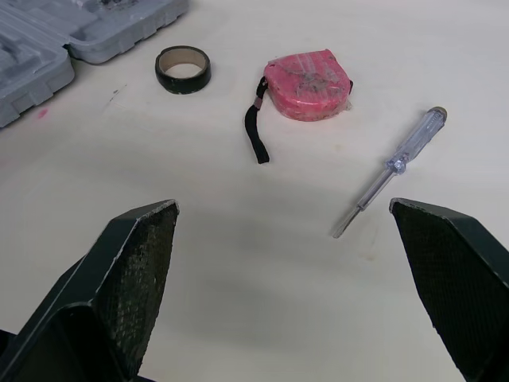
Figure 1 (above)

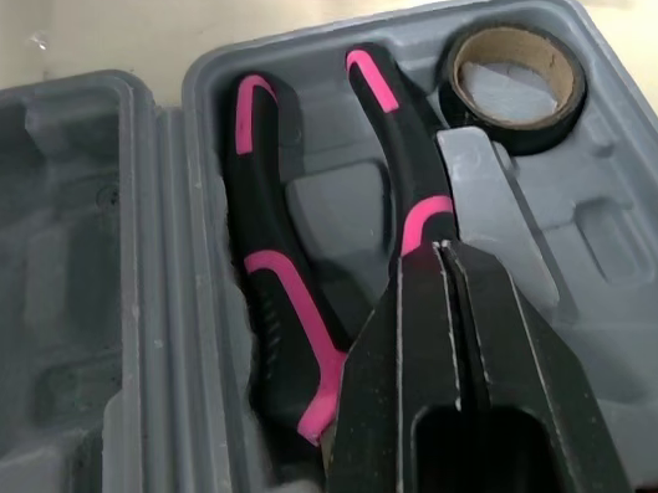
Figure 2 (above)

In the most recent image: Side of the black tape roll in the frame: right.
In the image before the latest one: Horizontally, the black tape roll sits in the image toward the left.
